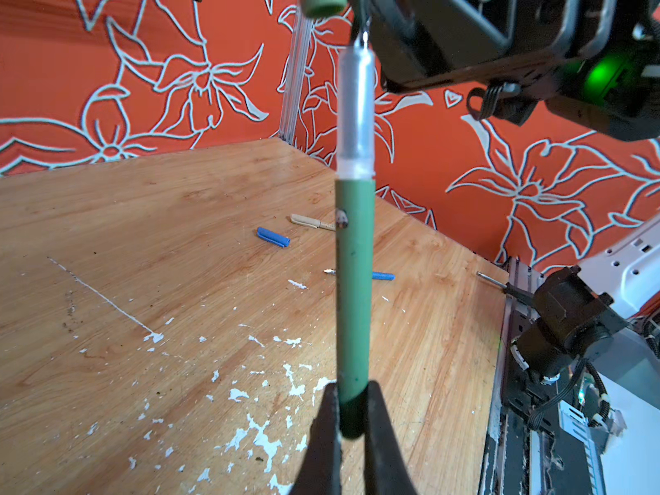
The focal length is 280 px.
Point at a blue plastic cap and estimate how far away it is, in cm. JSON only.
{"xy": [273, 237], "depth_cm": 46.2}
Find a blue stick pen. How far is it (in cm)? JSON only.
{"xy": [382, 276], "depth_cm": 47.2}
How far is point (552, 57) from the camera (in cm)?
10.0
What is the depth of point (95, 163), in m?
0.490
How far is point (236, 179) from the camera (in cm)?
58.5
